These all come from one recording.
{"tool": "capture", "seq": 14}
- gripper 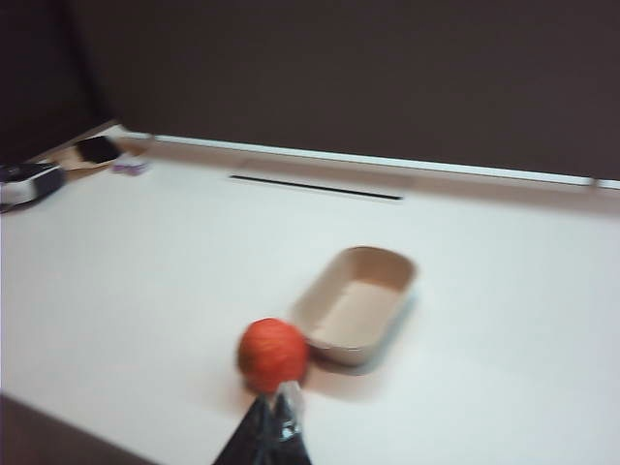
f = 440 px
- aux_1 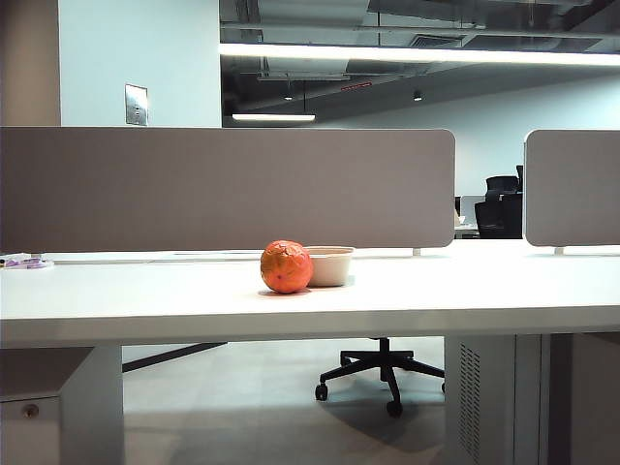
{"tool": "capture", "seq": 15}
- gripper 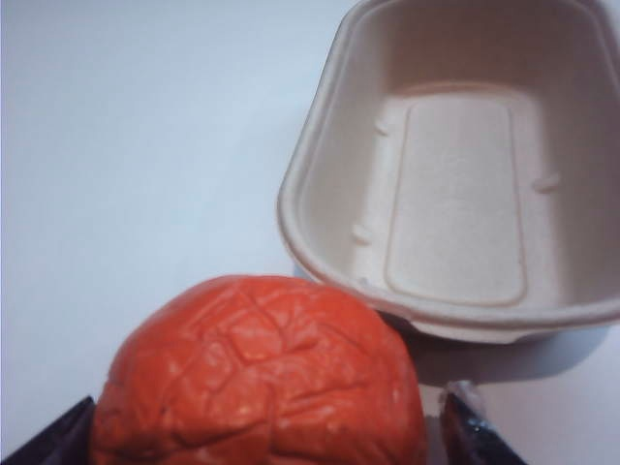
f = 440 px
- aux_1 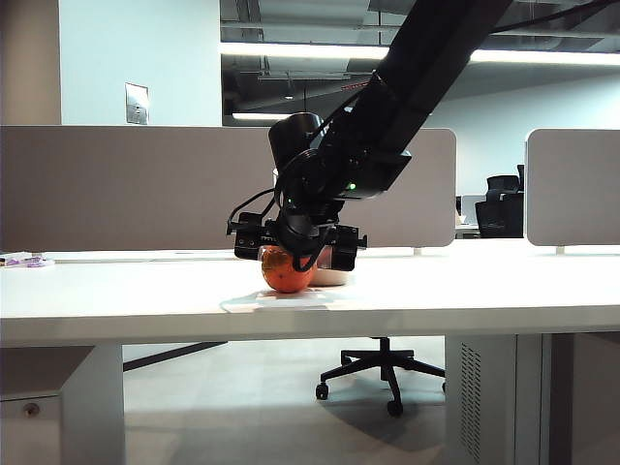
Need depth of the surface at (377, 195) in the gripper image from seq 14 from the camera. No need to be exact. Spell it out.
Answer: Thirty-two inches
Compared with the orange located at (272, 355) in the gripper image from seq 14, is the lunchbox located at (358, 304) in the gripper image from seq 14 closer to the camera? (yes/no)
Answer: No
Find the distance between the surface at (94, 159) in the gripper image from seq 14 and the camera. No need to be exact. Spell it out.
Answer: Forty-one inches
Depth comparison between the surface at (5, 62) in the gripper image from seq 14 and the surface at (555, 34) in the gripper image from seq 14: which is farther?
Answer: The surface at (5, 62) in the gripper image from seq 14
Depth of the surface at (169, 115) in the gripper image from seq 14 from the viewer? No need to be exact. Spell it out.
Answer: Forty-two inches
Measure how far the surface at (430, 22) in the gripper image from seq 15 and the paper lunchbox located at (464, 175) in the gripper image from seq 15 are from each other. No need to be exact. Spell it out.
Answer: Three inches
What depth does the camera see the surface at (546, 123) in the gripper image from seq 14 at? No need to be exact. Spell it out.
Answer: Thirty inches
